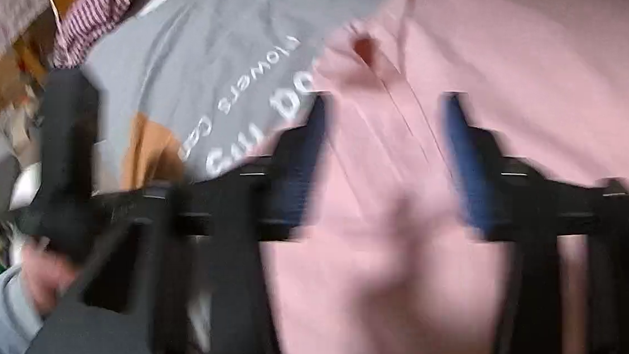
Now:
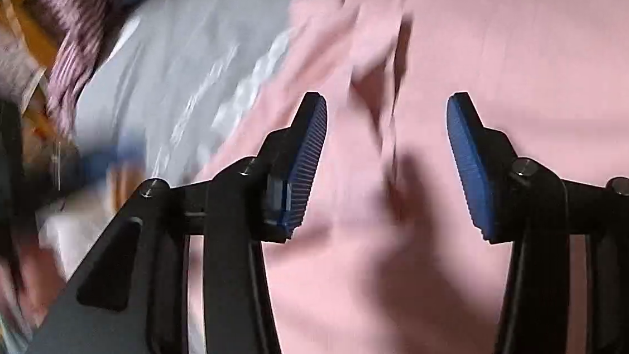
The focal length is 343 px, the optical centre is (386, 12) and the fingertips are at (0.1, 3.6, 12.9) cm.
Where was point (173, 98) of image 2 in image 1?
[222, 70]
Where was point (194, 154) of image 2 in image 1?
[244, 130]
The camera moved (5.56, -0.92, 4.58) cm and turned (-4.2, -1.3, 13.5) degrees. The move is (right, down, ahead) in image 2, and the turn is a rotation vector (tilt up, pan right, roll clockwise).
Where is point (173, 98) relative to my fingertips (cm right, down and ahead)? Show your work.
Match in image 1: (222, 70)
Lens distortion: too large to triangulate
Depth ≈ 25.8 cm
Right of the camera ≈ -19.1 cm
Down from the camera ≈ 7.7 cm
Offset = (right, down, depth) - fingertips = (-19.1, 7.7, 25.8) - (0.1, 3.6, 12.9) = (-19.2, 4.1, 12.9) cm
Is that point where the fingertips would close? no
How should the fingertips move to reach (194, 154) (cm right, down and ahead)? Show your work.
Match in image 1: (244, 130)
Lens distortion: too large to triangulate
Depth ≈ 20.5 cm
Right of the camera ≈ -13.9 cm
Down from the camera ≈ 10.3 cm
Offset = (right, down, depth) - fingertips = (-13.9, 10.3, 20.5) - (0.1, 3.6, 12.9) = (-14.0, 6.7, 7.6) cm
Is that point where the fingertips would close? no
